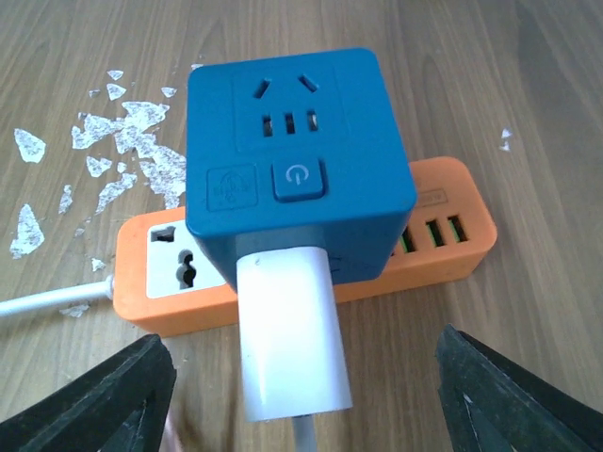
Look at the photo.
Prompt: To pass between the plug near (x=302, y=193) and the orange power strip near (x=448, y=235) without going around either, which side of the plug near (x=302, y=193) should the fingers skim past, right or left?
Response: right

Prompt: If a torch held at the camera lights two identical objects, which ends up lit more strongly, the plug near (x=302, y=193) or the orange power strip near (x=448, y=235)?
Response: the plug

Prompt: In a horizontally flipped copy of this photo, which side would the orange power strip near (x=448, y=235) be on compared with the plug near (x=302, y=193), right or left?
Response: left

Prompt: Suppose a radar at the camera lens pinged once. Would the echo off the orange power strip near (x=448, y=235) arrive after the echo off the plug near (x=302, y=193)?
Response: yes

